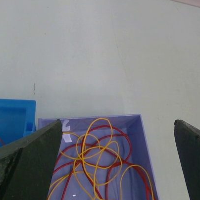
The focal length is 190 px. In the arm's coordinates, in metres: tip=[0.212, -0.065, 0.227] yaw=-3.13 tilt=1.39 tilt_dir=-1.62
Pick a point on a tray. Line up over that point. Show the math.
Tray: at (143, 135)
Going straight down, the gripper lands at: (82, 166)
Gap right in the picture ≈ 0.093 m
Gap up in the picture ≈ 0.048 m
Picture right, in the arm's axes = (cos(yaw), sin(yaw)) = (cos(-3.13), sin(-3.13)) = (-1.000, -0.012)
Picture up, in the arm's axes = (-sin(yaw), cos(yaw)) = (0.012, -1.000)
Move = gap right × picture right + gap up × picture up = 0.093 × (-1.000, -0.012) + 0.048 × (0.012, -1.000) = (-0.092, -0.049) m
Target = tip + move = (0.212, -0.065) + (-0.092, -0.049) = (0.120, -0.114) m
Distance to move = √((-0.092)² + (-0.049)²) = 0.104 m
Lined up to begin with (within 0.02 m)? 0.104 ≥ 0.02, so no
